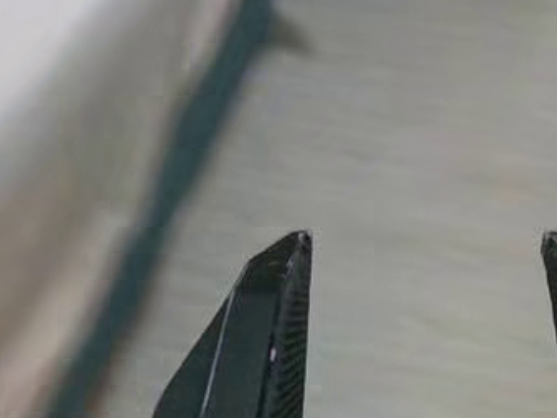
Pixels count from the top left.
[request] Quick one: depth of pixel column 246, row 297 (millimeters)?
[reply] About 89 mm.
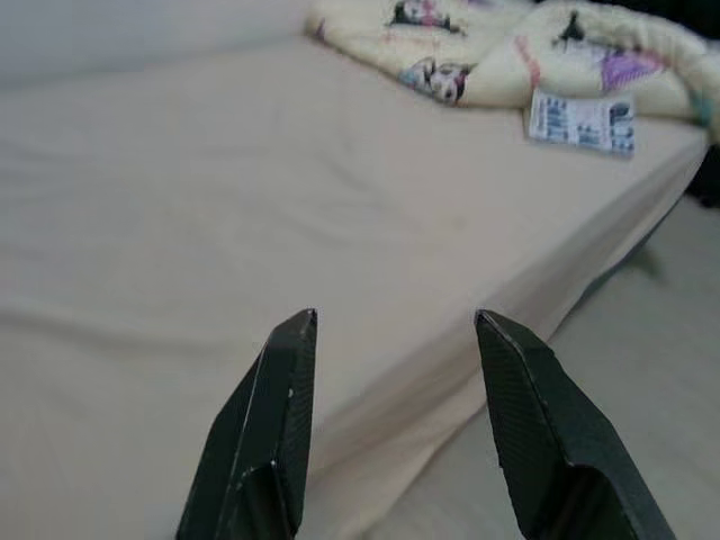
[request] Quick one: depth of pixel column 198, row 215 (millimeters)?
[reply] About 655 mm.
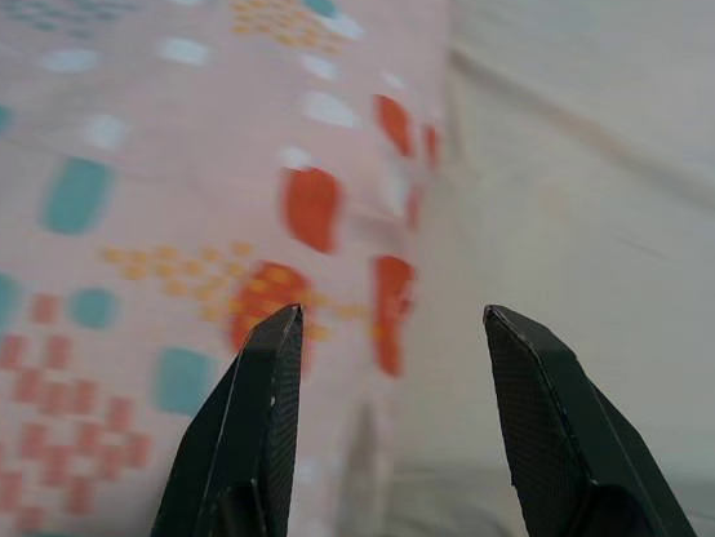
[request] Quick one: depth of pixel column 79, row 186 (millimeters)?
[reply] About 167 mm.
